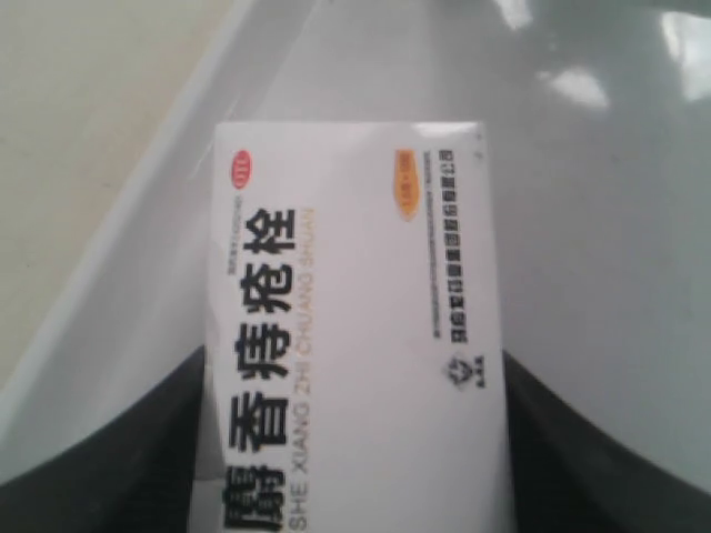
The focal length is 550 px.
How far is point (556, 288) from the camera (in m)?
0.137
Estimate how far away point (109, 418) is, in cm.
13.4
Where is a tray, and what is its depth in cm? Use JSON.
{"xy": [600, 222], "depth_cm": 14.2}
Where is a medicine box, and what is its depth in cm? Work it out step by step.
Pixel: (356, 334)
Edges: (206, 327), (500, 327)
Apparent span = 500 − 206 = 294 px
Real span ≈ 5.3 cm
Distance from the camera = focal length × real span / apparent span = 550 × 5.3 / 294 = 9.9 cm
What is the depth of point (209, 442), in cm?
9.3
